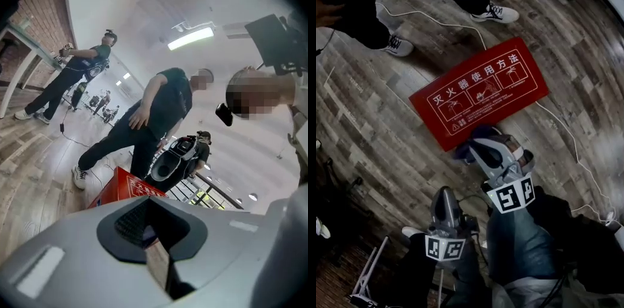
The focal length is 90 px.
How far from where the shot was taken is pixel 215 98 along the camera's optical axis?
100.76 inches

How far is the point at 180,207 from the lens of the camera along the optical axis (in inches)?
3.12

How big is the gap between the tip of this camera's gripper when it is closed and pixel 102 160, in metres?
1.606

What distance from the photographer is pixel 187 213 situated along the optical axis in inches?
2.66

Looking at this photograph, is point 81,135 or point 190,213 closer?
point 190,213

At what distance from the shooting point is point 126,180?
294mm

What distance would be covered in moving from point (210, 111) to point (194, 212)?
4.213 meters

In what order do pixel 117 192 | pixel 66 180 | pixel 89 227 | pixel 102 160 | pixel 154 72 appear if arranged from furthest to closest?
pixel 154 72, pixel 102 160, pixel 66 180, pixel 117 192, pixel 89 227

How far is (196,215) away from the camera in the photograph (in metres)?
0.065

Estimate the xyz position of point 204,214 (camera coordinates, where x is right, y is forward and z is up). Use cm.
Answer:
(4.4, 6.4, -5.1)

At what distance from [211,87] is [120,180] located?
3.566 m

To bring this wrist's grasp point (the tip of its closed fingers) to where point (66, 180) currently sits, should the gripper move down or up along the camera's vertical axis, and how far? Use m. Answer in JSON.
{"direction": "down", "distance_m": 0.187}

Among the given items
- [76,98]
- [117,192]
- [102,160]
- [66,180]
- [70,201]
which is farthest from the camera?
[102,160]

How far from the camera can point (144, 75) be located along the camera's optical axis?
2.514 m

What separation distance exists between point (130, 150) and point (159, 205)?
3970 millimetres

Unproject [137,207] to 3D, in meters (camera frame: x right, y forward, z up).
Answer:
(-0.016, 0.082, -0.053)

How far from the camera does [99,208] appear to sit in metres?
0.068

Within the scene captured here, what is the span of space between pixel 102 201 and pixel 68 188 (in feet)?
1.996

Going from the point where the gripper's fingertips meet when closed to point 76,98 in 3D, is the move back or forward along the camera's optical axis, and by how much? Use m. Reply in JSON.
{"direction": "forward", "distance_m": 0.785}

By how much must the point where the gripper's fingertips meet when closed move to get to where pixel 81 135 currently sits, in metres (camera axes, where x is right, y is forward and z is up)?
(-1.446, 1.374, 0.421)

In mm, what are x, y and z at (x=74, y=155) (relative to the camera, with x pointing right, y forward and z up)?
(-1015, 930, -15)

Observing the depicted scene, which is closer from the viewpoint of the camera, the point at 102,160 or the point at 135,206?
the point at 135,206

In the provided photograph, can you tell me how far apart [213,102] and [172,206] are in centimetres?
391.1

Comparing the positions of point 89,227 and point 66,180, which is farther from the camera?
point 66,180

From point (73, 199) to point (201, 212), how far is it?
85.0 cm

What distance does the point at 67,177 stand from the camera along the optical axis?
1.973 ft

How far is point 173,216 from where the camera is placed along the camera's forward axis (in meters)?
0.069
